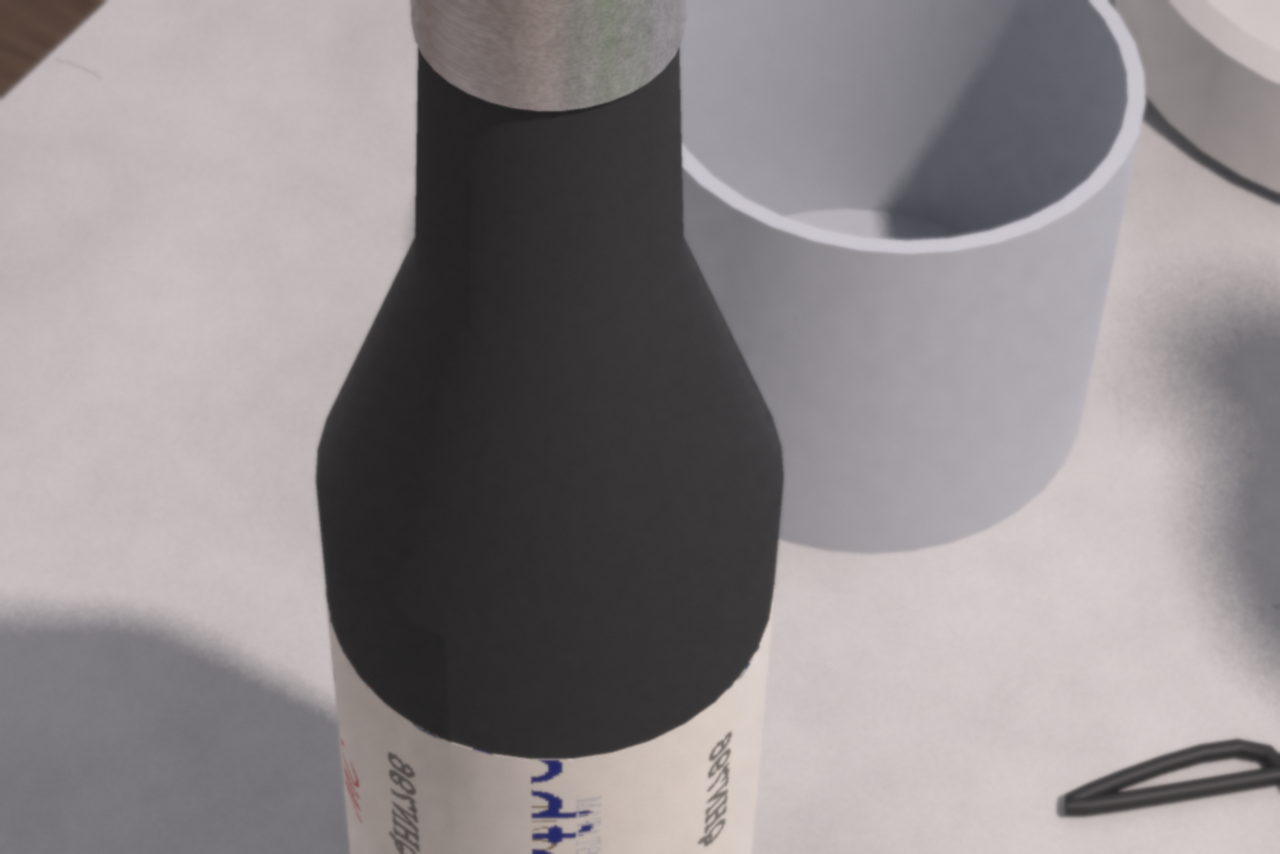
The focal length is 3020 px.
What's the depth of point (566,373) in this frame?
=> 34.8 centimetres
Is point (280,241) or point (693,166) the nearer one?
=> point (693,166)
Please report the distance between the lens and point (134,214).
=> 60.7 centimetres
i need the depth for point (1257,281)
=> 60.1 centimetres
